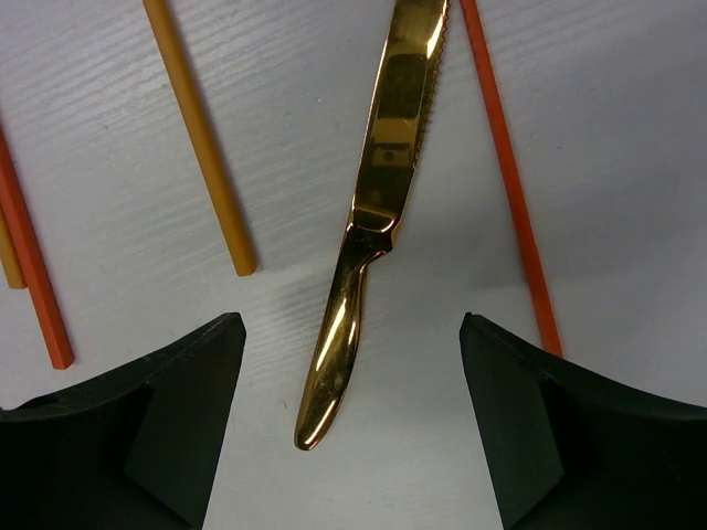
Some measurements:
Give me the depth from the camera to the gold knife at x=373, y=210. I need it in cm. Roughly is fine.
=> 15 centimetres, roughly.
